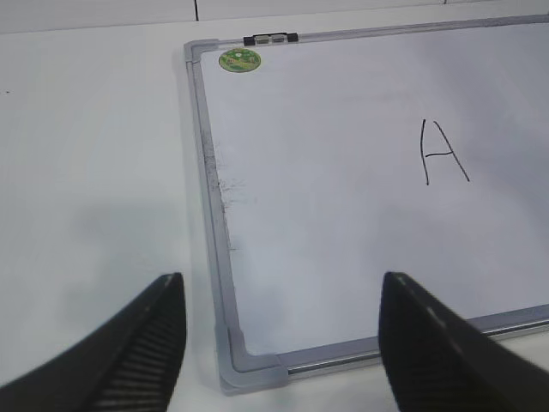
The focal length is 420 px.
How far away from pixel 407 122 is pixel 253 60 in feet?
0.692

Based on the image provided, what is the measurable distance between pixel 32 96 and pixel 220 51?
0.231 meters

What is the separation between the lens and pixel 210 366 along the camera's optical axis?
1.000 feet

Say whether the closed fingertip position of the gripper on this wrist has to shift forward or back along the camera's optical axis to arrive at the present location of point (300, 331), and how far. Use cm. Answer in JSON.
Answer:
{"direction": "forward", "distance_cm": 20.0}

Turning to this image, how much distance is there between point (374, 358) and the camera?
1.012 feet

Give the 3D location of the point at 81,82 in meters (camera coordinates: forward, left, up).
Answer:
(0.515, 0.233, 0.132)

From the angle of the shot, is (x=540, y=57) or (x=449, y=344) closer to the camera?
(x=449, y=344)

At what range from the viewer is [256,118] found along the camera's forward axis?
0.474 m

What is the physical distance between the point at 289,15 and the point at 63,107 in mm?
341

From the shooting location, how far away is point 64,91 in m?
0.505

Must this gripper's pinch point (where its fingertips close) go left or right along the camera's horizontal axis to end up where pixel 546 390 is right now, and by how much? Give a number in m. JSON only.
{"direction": "right", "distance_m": 0.040}

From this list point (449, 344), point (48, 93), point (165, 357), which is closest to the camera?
point (449, 344)

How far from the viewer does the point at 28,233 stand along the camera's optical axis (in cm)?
37.5

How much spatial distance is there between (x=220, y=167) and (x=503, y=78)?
1.231 feet

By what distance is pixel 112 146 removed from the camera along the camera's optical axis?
17.58 inches

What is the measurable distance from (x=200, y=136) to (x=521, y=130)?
0.354 meters

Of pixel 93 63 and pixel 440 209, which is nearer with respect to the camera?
pixel 440 209

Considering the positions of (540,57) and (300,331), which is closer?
(300,331)

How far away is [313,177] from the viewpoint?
420 mm

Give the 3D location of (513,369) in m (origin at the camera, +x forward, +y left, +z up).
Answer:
(0.072, -0.040, -0.030)

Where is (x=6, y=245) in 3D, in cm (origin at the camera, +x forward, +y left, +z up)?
(36.6, 23.1, -4.6)

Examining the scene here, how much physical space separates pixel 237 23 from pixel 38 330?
1.547 feet

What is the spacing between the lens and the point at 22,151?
43.9 cm

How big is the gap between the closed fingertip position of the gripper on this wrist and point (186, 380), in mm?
214

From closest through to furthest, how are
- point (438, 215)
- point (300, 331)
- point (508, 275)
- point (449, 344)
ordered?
1. point (449, 344)
2. point (300, 331)
3. point (508, 275)
4. point (438, 215)

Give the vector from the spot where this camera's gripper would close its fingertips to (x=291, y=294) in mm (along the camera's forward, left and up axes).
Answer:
(219, -11, -51)

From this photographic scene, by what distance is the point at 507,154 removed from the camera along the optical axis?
1.466ft
